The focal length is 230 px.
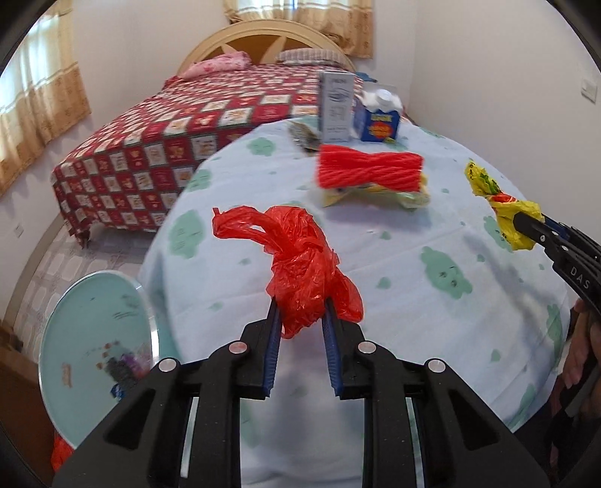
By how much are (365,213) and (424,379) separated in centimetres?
21.5

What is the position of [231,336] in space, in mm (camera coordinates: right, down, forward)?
(-50, 67, 154)

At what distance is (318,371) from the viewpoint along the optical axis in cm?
13.3

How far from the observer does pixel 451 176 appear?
315mm

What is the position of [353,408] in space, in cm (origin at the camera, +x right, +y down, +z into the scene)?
(3.2, 10.0, 11.4)

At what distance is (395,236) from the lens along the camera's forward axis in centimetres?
23.2

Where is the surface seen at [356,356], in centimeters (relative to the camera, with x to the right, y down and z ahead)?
(1.9, 3.9, 7.2)

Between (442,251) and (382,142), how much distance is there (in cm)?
26.6

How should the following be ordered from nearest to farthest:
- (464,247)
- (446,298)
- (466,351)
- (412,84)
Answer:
(466,351), (446,298), (464,247), (412,84)

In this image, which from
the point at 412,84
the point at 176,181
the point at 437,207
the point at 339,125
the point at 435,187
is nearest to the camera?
the point at 437,207

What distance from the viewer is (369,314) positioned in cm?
17.4

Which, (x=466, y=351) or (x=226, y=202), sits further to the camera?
(x=226, y=202)

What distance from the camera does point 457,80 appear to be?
3.647ft

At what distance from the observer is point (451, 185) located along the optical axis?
0.299 meters

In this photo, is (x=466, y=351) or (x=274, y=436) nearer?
(x=274, y=436)

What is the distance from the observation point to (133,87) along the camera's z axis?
1679mm

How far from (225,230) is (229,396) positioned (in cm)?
8.1

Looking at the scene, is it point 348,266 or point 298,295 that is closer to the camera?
point 298,295

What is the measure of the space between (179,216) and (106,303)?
173 millimetres

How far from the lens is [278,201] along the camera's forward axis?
0.876 feet

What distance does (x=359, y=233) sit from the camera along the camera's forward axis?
236 mm

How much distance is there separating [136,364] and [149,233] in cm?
103.0

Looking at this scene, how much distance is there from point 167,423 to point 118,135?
100.6 centimetres
